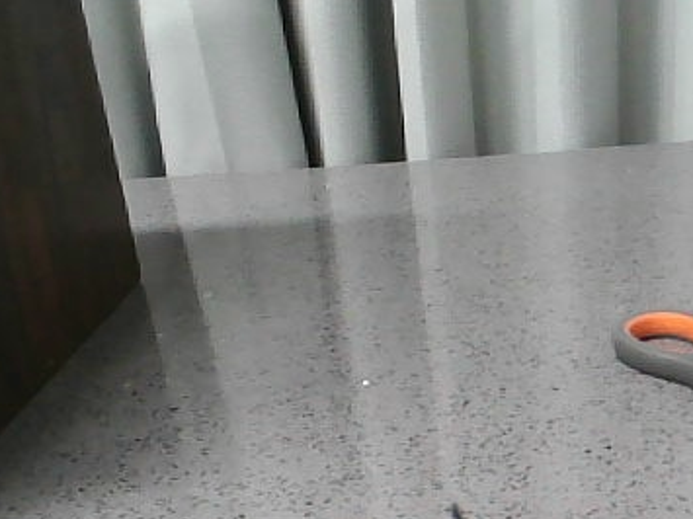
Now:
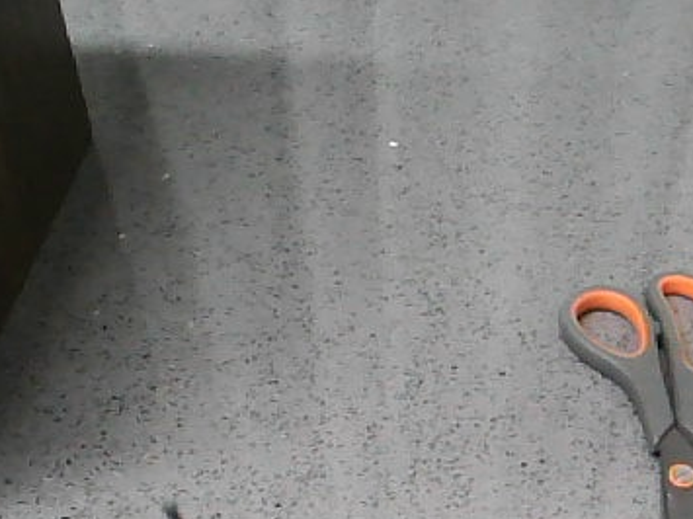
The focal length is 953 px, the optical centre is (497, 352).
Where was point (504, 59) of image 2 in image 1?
[537, 201]
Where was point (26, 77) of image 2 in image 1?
[75, 182]
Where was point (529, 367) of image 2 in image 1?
[586, 383]
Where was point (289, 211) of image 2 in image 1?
[329, 305]
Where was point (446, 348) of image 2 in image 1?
[493, 376]
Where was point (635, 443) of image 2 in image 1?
out of view
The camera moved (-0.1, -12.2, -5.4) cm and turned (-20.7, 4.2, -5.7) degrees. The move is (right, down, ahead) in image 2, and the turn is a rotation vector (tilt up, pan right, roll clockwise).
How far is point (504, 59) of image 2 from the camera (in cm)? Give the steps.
Match in image 1: (537, 201)
Lens distortion: small
With the camera's turn undone = (537, 201) rotated by (20.7, -4.2, 5.7) degrees = (503, -189)
Parallax in y = -189 - 59 = -248 px
Pixels from centre = -189 - 352 = -541 px
Depth = (focal length · move down - pixels from centre · move ahead) / parallax = (953 · (-12.2) - (-541) · (-5.4)) / (-248) = (-11626.6 - 2921.4) / (-248) = -14548 / (-248) = 58.7 cm
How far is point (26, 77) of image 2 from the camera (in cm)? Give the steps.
Match in image 1: (75, 182)
Lens distortion: small
With the camera's turn undone = (75, 182) rotated by (20.7, -4.2, 5.7) degrees = (-46, -289)
Parallax in y = -289 - 77 = -366 px
Pixels from centre = -289 - 352 = -641 px
Depth = (focal length · move down - pixels from centre · move ahead) / parallax = (953 · (-12.2) - (-641) · (-5.4)) / (-366) = (-11626.6 - 3461.4) / (-366) = -15088 / (-366) = 41.2 cm
